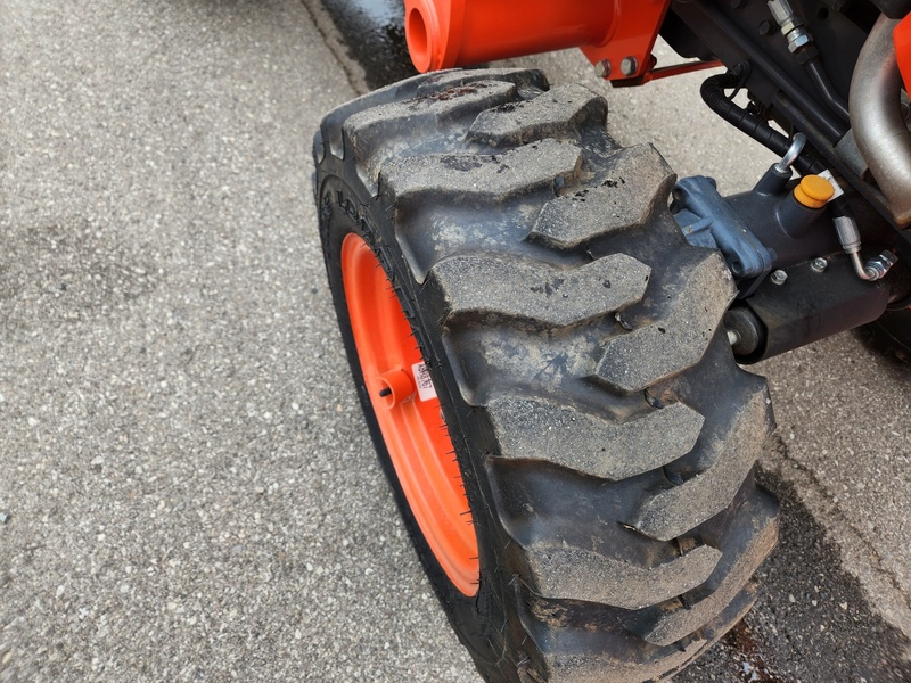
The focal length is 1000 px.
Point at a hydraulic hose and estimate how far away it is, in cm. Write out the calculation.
Position in the image: (751, 121)
Endpoints: (704, 82), (820, 172)
Span in pixels = √((820 − 704)² + (172 − 82)²) = 147 px
Physical span ≈ 12.3 cm
Depth = focal length × physical span / span in pixels = 1000 × 12.3 / 147 = 83.7 cm
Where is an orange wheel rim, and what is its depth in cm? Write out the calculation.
Position in the image: (410, 416)
Endpoints: (349, 235), (472, 593)
Span in pixels = √((472 − 349)² + (593 − 235)²) = 379 px
Physical span ≈ 37.0 cm
Depth = focal length × physical span / span in pixels = 1000 × 37.0 / 379 = 97.6 cm
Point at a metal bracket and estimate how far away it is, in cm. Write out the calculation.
Position in the image: (720, 230)
Endpoints: (678, 182), (763, 278)
Span in pixels = √((763 − 678)² + (278 − 182)²) = 128 px
Physical span ≈ 9.8 cm
Depth = focal length × physical span / span in pixels = 1000 × 9.8 / 128 = 76.6 cm
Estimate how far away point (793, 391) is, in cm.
114.2
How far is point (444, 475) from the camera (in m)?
0.960
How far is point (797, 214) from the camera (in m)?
0.767
